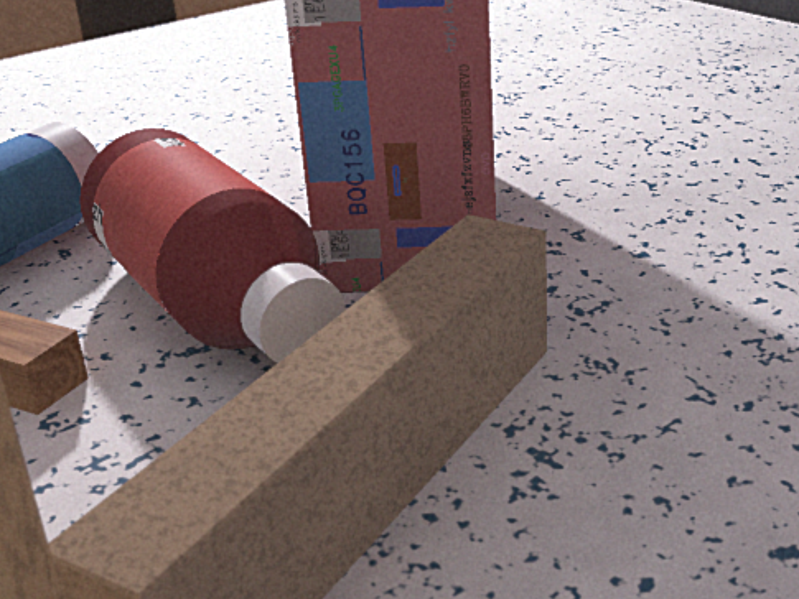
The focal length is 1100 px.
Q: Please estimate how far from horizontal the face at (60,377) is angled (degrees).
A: 90
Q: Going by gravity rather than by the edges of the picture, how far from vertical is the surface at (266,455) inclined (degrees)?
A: 90
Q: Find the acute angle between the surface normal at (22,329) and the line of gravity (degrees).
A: 0
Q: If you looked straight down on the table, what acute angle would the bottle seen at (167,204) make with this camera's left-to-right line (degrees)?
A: 57
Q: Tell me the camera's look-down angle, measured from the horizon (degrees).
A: 29
